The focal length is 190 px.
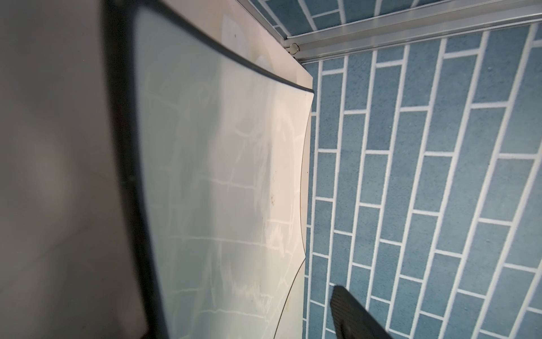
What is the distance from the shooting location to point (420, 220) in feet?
1.06

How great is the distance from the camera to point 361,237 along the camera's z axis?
37.3 cm

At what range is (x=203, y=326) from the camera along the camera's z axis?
4.72 inches

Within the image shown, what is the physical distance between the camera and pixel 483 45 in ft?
0.81

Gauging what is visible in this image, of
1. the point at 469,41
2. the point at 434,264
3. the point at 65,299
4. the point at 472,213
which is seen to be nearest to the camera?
the point at 65,299

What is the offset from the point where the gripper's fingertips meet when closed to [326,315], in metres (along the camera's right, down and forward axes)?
(0.151, 0.239, 0.359)

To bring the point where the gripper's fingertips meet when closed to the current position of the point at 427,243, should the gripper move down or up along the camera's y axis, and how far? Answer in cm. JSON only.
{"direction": "down", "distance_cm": 4.3}

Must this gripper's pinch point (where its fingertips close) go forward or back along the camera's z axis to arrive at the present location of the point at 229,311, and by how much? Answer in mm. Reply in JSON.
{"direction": "forward", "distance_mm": 52}

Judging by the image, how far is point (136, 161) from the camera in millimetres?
74

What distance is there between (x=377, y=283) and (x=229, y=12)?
0.46 m

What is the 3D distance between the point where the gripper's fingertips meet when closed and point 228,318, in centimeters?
7.4

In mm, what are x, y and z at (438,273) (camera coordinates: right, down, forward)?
(306, 143, 331)

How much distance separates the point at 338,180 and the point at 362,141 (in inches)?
3.05

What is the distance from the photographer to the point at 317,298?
1.481ft

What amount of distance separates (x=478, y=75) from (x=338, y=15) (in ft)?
0.66

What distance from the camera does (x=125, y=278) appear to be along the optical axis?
0.07 metres

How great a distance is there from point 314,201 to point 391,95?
21.4cm

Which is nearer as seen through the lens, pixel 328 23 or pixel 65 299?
pixel 65 299

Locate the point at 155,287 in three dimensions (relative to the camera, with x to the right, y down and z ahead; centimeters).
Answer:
(-4.9, 4.3, 8.7)

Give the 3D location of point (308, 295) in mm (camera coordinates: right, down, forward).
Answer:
(109, 248, 460)

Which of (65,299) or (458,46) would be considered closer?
(65,299)

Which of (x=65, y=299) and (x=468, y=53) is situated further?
(x=468, y=53)

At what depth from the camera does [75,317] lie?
0.06m

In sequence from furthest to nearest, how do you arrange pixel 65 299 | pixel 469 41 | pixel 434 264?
pixel 434 264
pixel 469 41
pixel 65 299

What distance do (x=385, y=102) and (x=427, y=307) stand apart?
0.35m

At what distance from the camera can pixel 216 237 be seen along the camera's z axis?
0.12 meters

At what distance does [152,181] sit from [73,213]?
2.7cm
